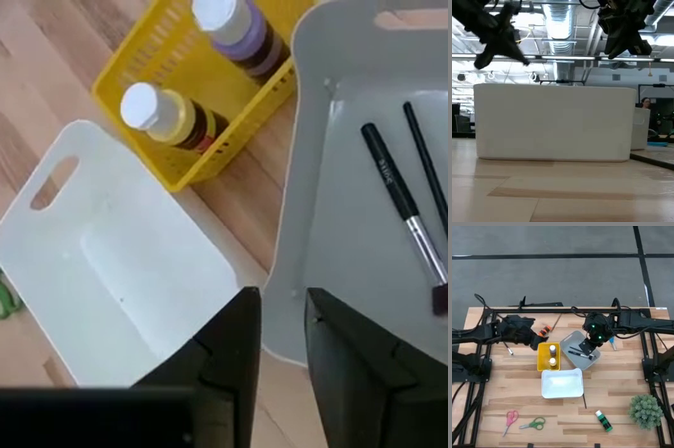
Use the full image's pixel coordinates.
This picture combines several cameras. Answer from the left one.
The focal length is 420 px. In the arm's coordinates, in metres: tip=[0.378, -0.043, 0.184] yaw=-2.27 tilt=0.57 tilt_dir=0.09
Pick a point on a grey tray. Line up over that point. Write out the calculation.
Grey tray: at (347, 258)
Going straight down, the gripper lands at: (376, 269)
Offset right in the image ~ -0.020 m
Offset up in the image ~ 0.008 m
Image right, in the arm's axes = (cos(yaw), sin(yaw)) = (cos(-2.27), sin(-2.27)) = (-0.644, -0.765)
Image up, in the arm's axes = (-sin(yaw), cos(yaw)) = (0.765, -0.644)
Move = offset right * image right + offset up * image up = -0.020 * (-0.644, -0.765) + 0.008 * (0.765, -0.644) = (0.019, 0.010) m
Target = tip + move = (0.378, -0.043) + (0.019, 0.010) = (0.397, -0.033) m
Length of the move = sqrt(0.019**2 + 0.010**2) = 0.021 m
Already lined up (within 0.02 m)? 0.021 >= 0.02, so no
